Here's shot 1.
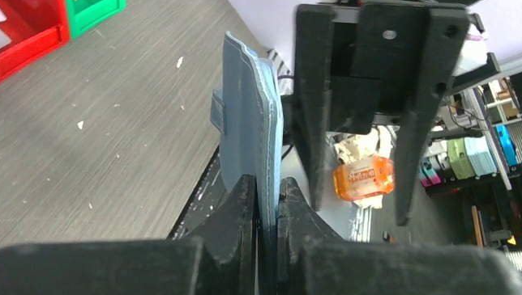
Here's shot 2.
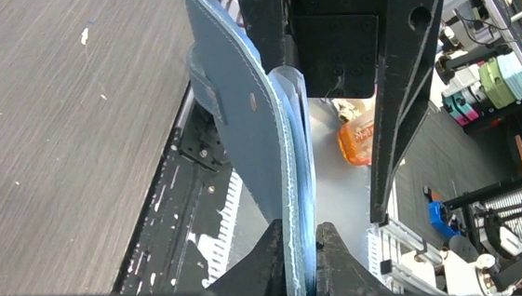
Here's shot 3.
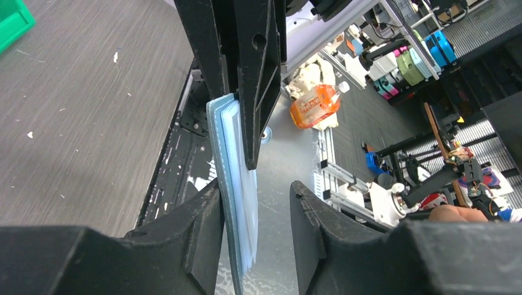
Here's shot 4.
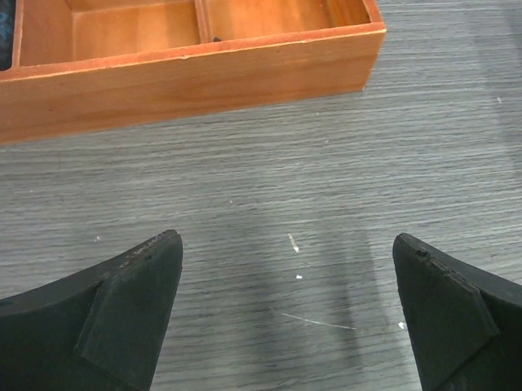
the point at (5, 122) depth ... 8 in
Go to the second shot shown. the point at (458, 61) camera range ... 54 in
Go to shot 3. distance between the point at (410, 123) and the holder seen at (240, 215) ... 236 in
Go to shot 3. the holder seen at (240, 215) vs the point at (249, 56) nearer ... The holder seen at (240, 215)
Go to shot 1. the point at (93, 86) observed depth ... 19 in
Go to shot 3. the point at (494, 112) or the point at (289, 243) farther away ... The point at (494, 112)
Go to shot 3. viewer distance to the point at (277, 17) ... 7 in
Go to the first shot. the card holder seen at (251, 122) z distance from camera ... 5 in
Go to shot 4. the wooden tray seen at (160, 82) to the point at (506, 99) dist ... 8 in
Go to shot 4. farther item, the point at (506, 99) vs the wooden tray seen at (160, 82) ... The point at (506, 99)
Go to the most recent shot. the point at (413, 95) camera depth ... 8 in
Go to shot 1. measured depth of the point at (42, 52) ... 16 in
